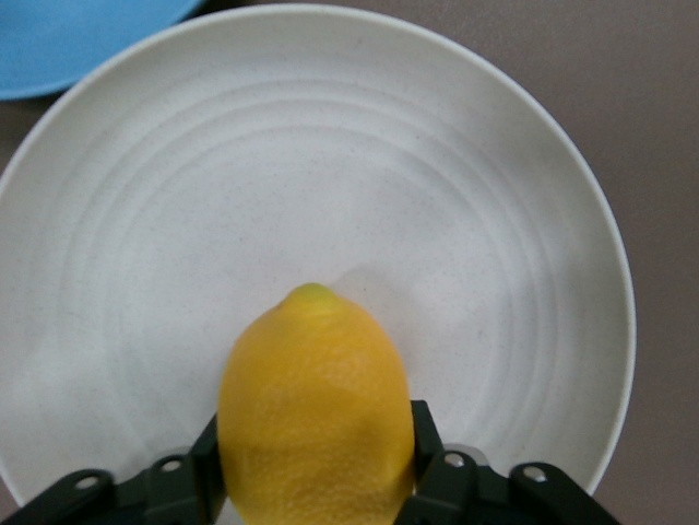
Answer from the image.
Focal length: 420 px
Depth reading at the lemon at (315, 421)? Use centimetres. Format: JSON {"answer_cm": 11.1}
Work out how far pixel (132, 271) is from the camera's viewpoint. Use centimetres. Format: JSON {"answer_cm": 15.3}
what is distance of the plate at (438, 175) to the camera
Use centimetres. Format: JSON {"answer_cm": 15.3}
the camera and pixel (76, 63) less than 9 cm apart? Format: JSON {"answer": false}
If I'm looking through this camera, how far away is pixel (548, 382)? Use centimetres. Format: JSON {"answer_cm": 15.7}
